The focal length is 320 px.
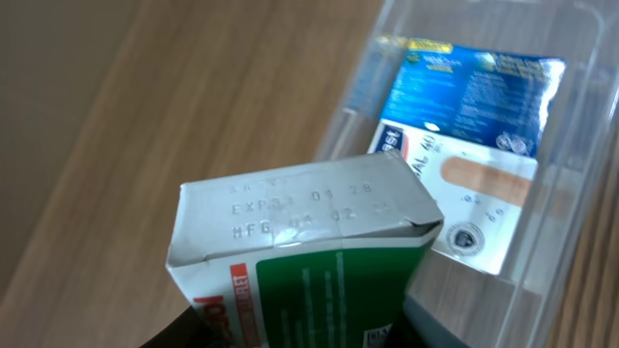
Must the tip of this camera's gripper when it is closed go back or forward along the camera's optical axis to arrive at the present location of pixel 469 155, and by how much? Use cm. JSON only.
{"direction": "forward", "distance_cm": 11.8}

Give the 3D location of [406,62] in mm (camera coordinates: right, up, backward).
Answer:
(79, 92, -256)

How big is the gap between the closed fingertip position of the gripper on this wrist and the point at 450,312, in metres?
0.187

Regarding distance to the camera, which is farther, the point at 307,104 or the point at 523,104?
the point at 307,104

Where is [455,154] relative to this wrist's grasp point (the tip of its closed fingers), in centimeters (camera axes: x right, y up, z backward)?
(10.1, 4.8, -12.1)

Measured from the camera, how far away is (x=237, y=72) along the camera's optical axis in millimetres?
360

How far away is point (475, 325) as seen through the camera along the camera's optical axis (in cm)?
22.6

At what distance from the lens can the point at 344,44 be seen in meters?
0.322

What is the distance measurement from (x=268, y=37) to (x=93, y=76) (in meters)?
0.256

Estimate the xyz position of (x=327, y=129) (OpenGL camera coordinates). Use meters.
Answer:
(0.017, 0.044, -0.304)

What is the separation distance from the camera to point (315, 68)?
1.071 ft

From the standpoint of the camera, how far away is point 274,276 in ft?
0.197

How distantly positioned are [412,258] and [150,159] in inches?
14.72

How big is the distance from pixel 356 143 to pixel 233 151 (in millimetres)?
132

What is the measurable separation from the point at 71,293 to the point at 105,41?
32.7 centimetres

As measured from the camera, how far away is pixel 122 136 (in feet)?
1.293

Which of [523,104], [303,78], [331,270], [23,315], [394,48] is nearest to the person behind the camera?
[331,270]

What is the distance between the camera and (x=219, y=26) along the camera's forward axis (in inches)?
15.27

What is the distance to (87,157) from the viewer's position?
406mm

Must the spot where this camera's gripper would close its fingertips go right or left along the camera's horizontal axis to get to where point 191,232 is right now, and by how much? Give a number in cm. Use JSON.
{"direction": "left", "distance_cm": 2.2}

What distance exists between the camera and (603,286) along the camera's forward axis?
20.8cm

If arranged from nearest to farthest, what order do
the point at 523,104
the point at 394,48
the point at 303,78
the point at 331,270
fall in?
the point at 331,270 < the point at 523,104 < the point at 394,48 < the point at 303,78

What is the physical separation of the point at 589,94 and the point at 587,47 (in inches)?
1.60

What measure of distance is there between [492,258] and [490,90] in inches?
4.65

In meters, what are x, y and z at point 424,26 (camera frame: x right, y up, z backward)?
(0.109, 0.142, -0.298)

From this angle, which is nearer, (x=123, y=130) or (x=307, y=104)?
(x=307, y=104)

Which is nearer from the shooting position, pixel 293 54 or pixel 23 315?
pixel 293 54
